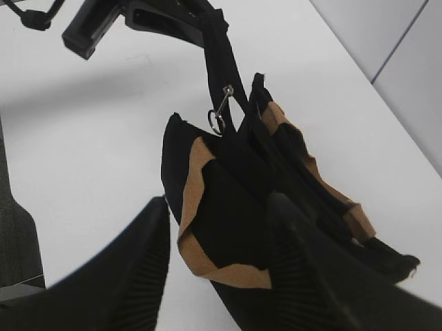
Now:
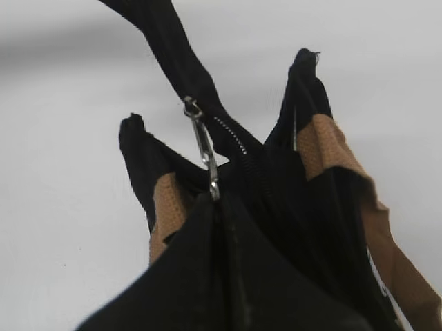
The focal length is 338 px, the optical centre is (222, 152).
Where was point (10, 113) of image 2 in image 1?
[44, 149]
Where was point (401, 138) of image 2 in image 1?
[320, 126]
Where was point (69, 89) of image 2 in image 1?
[87, 127]
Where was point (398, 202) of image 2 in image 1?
[325, 164]
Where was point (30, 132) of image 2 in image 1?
[63, 160]
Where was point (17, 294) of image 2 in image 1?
hidden
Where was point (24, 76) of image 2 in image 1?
[48, 122]
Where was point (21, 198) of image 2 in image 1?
[67, 207]
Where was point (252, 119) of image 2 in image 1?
hidden
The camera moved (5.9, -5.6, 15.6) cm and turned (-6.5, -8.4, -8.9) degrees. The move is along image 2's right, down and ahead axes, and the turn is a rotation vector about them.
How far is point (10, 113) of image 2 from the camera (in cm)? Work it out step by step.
In image 1: (44, 149)
Lens distortion: small
Without the rotation = (44, 149) rotated by (6.5, 8.4, 8.9) degrees = (107, 89)
Disparity in x = 107 − 10 = 97 px
Pixels from centre = 107 − 222 = -115 px
Depth = (focal length × move right − pixels from centre × move ahead) ÷ disparity = (338 × 5.9 − (-115) × 15.6) ÷ 97 = (1994.2 − (-1794)) ÷ 97 = 3788.2 ÷ 97 = 39.1 cm
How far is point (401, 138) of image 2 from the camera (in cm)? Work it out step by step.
In image 1: (320, 126)
Lens distortion: small
Without the rotation = (320, 126) rotated by (6.5, 8.4, 8.9) degrees = (384, 105)
Disparity in y = 105 − 138 = -33 px
Pixels from centre = 105 − 152 = -47 px
Depth = (focal length × move down − pixels from centre × move ahead) ÷ disparity = (338 × (-5.6) − (-47) × 15.6) ÷ (-33) = (-1892.8 − (-733.2)) ÷ (-33) = -1159.6 ÷ (-33) = 35.1 cm
